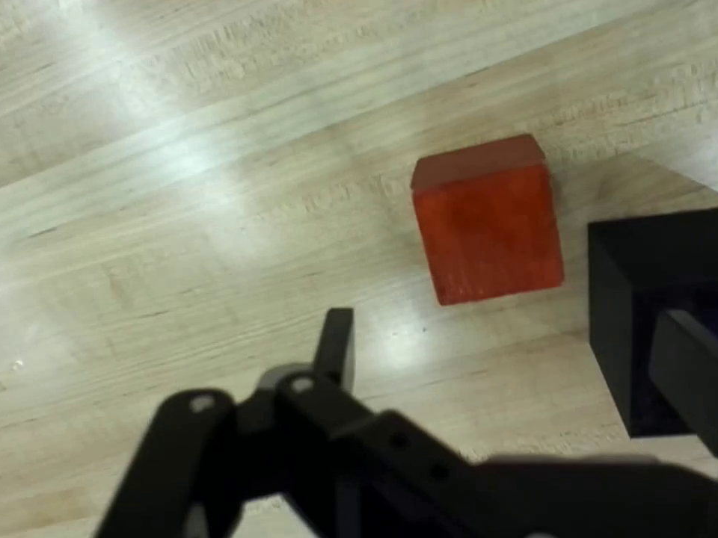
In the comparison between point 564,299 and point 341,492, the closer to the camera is point 341,492.
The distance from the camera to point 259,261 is 27.4 cm.
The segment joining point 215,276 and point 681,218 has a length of 21.7 cm.
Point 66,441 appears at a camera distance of 34.9 cm.
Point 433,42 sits 21.8 cm from the camera.
